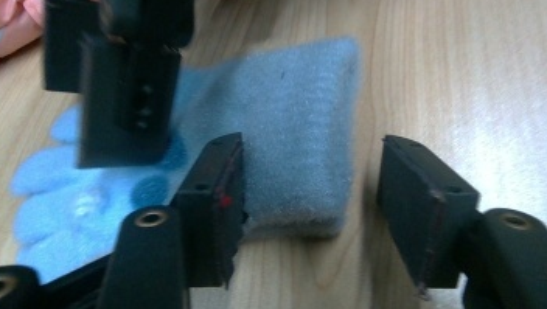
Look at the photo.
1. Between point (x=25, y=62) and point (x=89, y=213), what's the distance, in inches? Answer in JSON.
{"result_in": 5.3}
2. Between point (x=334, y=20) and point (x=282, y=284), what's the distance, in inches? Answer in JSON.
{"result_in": 4.5}
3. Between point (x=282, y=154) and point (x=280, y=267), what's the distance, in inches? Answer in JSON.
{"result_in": 1.4}
